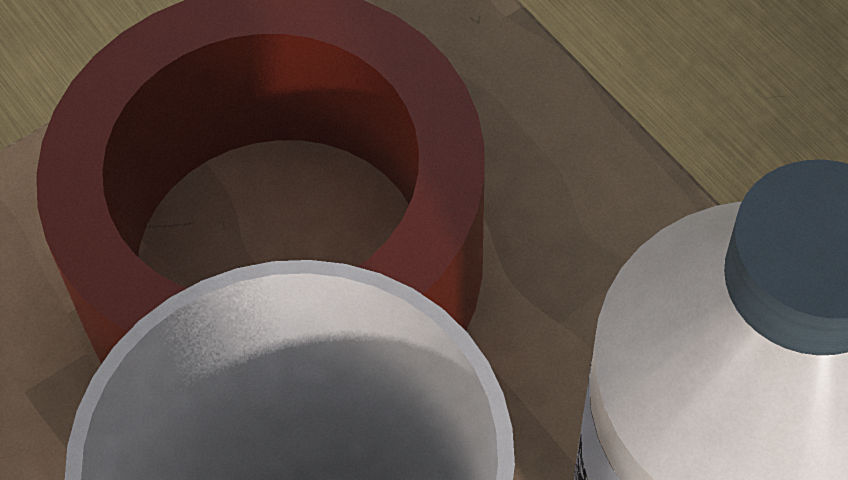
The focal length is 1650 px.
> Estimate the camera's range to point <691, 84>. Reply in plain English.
Point <691, 84> appears at a camera distance of 122.9 cm.
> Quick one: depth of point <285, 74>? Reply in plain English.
From the viewpoint of this photo, point <285, 74> is 43.0 cm away.
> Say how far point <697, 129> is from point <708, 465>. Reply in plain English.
Between point <697, 129> and point <708, 465>, the distance is 94.0 cm.
